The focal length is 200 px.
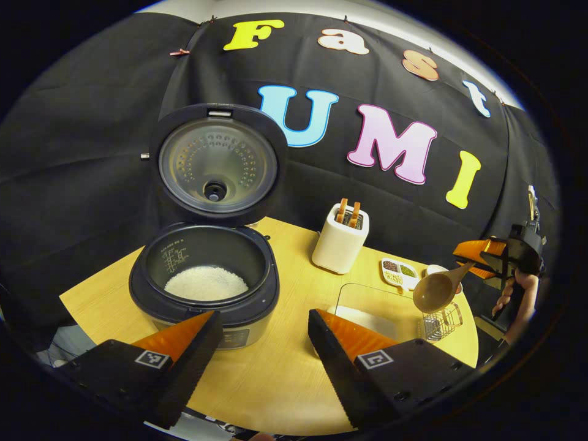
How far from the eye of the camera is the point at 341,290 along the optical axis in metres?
0.50

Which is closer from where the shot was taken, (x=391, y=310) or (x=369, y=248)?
(x=391, y=310)

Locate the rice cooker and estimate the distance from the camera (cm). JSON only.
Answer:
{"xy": [204, 288], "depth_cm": 33.8}

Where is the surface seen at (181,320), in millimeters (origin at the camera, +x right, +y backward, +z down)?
(-131, -178, 138)

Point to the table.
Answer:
(272, 373)

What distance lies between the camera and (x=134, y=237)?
0.77 m

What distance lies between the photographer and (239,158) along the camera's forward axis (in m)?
0.30

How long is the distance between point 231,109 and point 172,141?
115 mm

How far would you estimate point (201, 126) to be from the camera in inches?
9.31

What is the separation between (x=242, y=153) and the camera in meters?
0.29

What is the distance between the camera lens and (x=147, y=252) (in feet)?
0.82

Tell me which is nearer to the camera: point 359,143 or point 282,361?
point 282,361

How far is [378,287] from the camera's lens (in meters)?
0.54

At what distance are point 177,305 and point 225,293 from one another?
154 mm

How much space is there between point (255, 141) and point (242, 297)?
25.9 centimetres

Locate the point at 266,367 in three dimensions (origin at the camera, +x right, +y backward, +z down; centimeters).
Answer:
(-3.6, -24.9, 29.4)

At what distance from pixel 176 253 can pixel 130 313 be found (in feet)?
0.62

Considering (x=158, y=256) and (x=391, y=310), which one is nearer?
(x=158, y=256)

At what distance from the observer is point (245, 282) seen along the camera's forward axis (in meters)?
0.39
